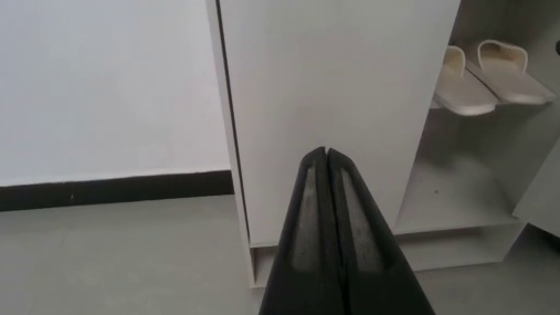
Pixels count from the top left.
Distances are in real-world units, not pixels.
Give an estimate of the distance between the spot at pixel (483, 251) and the spot at pixel (547, 271).
Answer:
~12.1 cm
Say the depth of the spot at pixel (247, 86).
Answer:
~36.3 cm
Please compute the straight-line distance between the spot at pixel (529, 303) and the spot at pixel (405, 107).
Answer:
~46.4 cm
Distance of the spot at pixel (529, 303) from the lens?
Answer:
~59.3 cm
Could you estimate how far the spot at pixel (483, 251) is from the camera?
Answer:
~64.9 cm
How far back from the spot at pixel (405, 107) is the spot at pixel (66, 31) along the optical axis?
Answer:
~17.4 cm
How far does the spot at pixel (66, 31) sit from the spot at pixel (247, 86)?
Answer:
~38.6 cm
the depth at the spot at pixel (547, 271)?
Answer:
~63.4 cm
